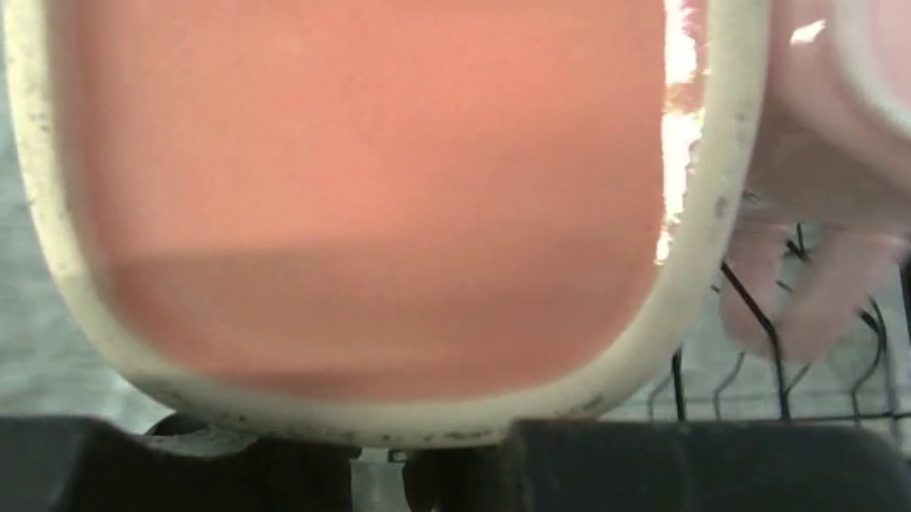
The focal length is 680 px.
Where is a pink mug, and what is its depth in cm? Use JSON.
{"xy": [856, 151], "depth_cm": 10.5}
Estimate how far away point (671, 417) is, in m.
0.39
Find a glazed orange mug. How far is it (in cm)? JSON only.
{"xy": [388, 87], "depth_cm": 7.1}
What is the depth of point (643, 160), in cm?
6.9
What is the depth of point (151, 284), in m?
0.07
